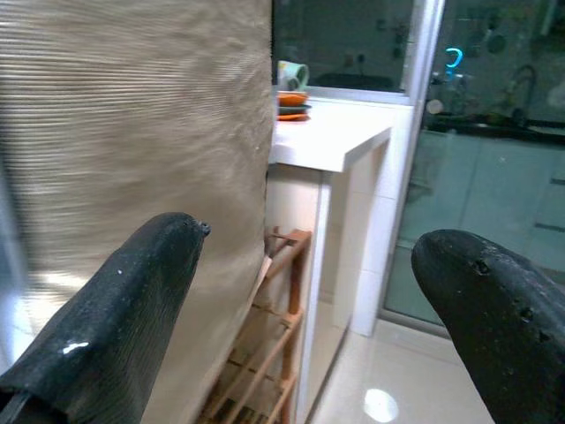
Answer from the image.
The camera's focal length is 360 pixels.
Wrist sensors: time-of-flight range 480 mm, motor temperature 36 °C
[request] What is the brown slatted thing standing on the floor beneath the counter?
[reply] It looks like a wooden rack with several slatted shelves.
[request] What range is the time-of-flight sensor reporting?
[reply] 480 mm
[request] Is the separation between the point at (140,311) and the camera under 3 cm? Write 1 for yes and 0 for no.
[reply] 0
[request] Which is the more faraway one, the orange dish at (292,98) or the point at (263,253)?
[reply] The orange dish at (292,98), I'd say.
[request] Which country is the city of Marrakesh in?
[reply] Marrakesh is in Morocco.
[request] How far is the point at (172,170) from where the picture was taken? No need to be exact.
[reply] 28 cm from the camera.
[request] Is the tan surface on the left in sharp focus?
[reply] No, it's rather blurry.
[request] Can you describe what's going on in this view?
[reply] Two black gripper fingers reach into a room with a shiny, pale floor. A large tan, wrinkled surface fills much of the left side, next to a white counter with some stacked dishes and a cup on it. On the right, glass panels show what looks like a kitchen.
